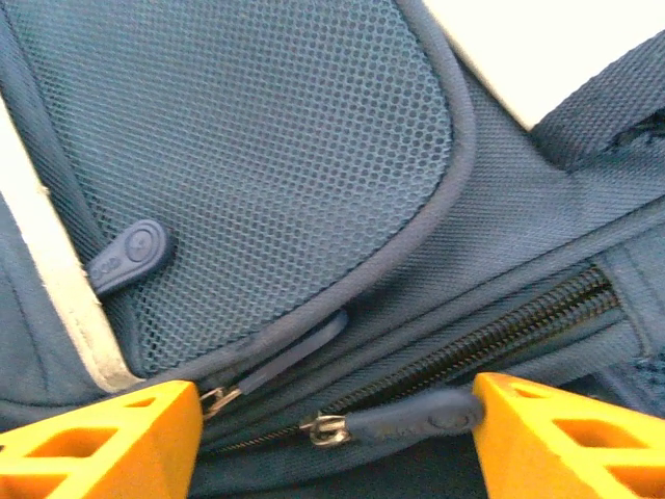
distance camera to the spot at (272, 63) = 0.09 m.
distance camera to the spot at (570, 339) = 0.09 m.
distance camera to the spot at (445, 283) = 0.09 m.
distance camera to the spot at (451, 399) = 0.09 m.
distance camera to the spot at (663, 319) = 0.09 m.
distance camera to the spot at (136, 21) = 0.10 m.
